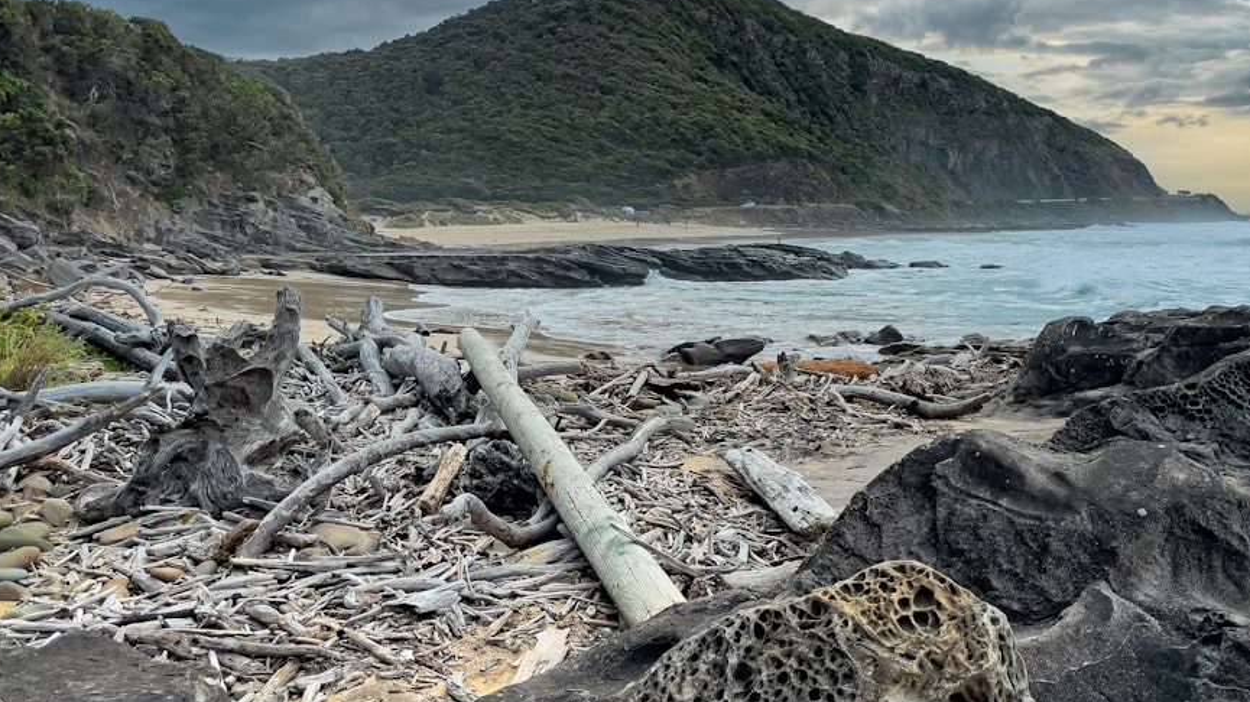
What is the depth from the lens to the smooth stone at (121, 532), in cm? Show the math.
Edges: (97, 540), (141, 525)
Actual size parallel to the image plane ≈ 20.2 cm
Size in pixels = √((141 − 97)² + (540 − 525)²) = 46 px
Focal length ≈ 1010 px
Distance = focal length × actual size ÷ size in pixels = 1010 × 20.2 ÷ 46 = 443.5 cm
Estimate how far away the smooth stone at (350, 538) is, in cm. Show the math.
Edges: (313, 534), (379, 544)
Actual size parallel to the image plane ≈ 30.0 cm
Size in pixels = √((379 − 313)² + (544 − 534)²) = 67 px
Distance = focal length × actual size ÷ size in pixels = 1010 × 30.0 ÷ 67 = 452.2 cm
